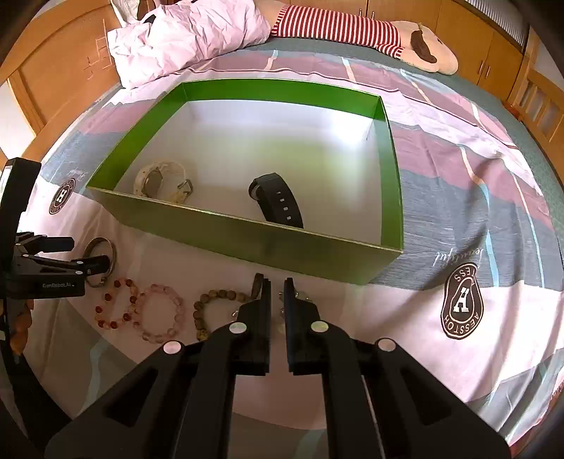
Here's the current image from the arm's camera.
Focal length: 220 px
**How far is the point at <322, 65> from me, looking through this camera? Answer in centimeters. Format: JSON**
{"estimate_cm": 42.3}

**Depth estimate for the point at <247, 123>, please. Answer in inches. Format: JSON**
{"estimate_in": 11.1}

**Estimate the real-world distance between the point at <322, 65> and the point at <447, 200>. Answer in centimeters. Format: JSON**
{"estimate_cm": 44.1}

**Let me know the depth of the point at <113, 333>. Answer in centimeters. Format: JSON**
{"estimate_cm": 14.8}

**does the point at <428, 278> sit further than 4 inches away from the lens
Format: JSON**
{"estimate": true}

